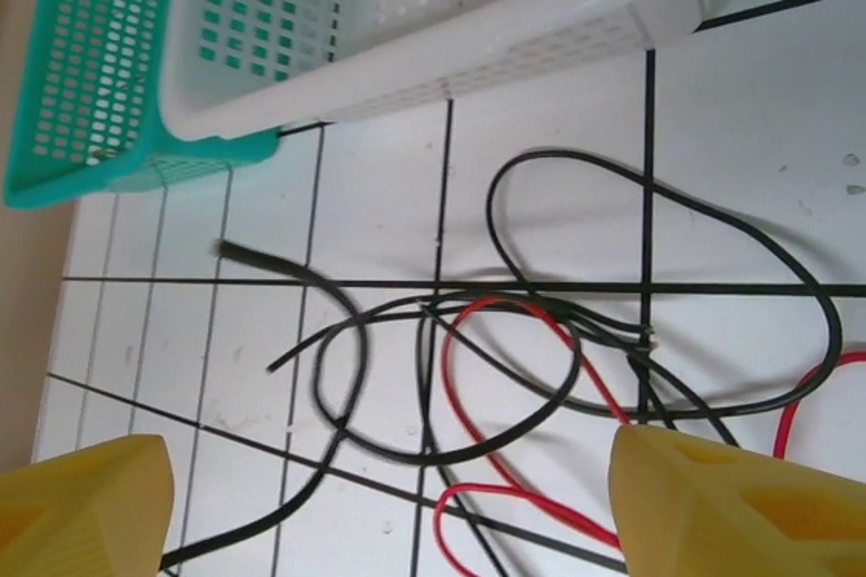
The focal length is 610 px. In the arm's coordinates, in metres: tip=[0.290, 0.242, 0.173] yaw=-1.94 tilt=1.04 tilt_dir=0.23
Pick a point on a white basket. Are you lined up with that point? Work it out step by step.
White basket: at (282, 37)
Where the gripper would land, going straight down: (718, 447)
Offset right in the picture ≈ -0.167 m
Offset up in the picture ≈ 0.220 m
Picture right, in the arm's axes = (cos(yaw), sin(yaw)) = (cos(-1.94), sin(-1.94)) = (-0.361, -0.933)
Picture up, in the arm's axes = (-sin(yaw), cos(yaw)) = (0.933, -0.361)
Move = offset right × picture right + offset up × picture up = -0.167 × (-0.361, -0.933) + 0.220 × (0.933, -0.361) = (0.266, 0.076) m
Goal = tip + move = (0.290, 0.242) + (0.266, 0.076) = (0.556, 0.318) m
Length of the move = √(0.266² + 0.076²) = 0.277 m
Lined up (within 0.02 m)? 0.277 ≥ 0.02, so no
